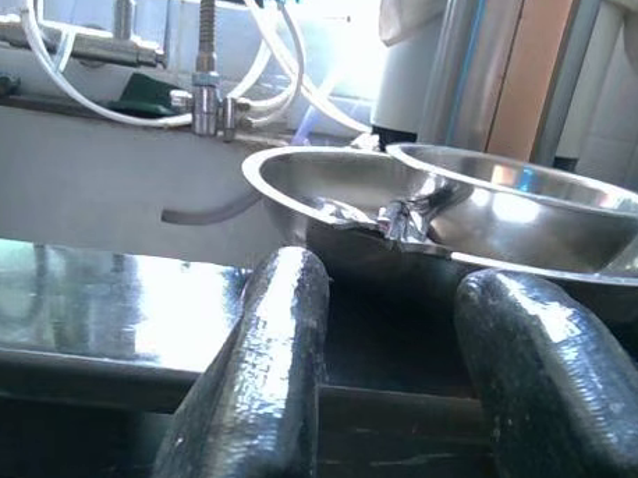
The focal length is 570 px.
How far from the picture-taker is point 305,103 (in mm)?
610

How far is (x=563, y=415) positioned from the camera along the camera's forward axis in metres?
0.062

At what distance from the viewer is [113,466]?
0.155 meters

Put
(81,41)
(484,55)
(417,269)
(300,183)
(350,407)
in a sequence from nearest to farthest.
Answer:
1. (350,407)
2. (417,269)
3. (300,183)
4. (484,55)
5. (81,41)

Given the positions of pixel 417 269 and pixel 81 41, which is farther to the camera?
pixel 81 41

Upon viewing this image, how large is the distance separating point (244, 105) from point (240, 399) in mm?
479

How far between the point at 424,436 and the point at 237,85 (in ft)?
1.898

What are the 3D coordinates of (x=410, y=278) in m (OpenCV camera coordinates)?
(0.030, 0.013, 0.185)

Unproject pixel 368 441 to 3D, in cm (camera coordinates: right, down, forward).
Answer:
(1.4, 5.8, 15.6)

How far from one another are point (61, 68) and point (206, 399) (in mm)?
600

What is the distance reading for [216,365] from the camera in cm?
6.5

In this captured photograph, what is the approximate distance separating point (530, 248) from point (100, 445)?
0.575 ft

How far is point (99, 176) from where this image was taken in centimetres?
63.4

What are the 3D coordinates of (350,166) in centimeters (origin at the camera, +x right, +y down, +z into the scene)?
(1.8, -4.1, 32.2)

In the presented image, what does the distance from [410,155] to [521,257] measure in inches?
3.22

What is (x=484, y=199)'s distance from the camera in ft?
0.743

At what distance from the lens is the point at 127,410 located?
15.0 centimetres

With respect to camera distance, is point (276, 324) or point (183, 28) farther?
point (183, 28)

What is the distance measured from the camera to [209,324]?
172mm

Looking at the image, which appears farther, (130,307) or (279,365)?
(130,307)

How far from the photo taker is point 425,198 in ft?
0.805

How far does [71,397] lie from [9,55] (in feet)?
1.972

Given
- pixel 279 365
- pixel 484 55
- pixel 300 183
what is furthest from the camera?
pixel 484 55
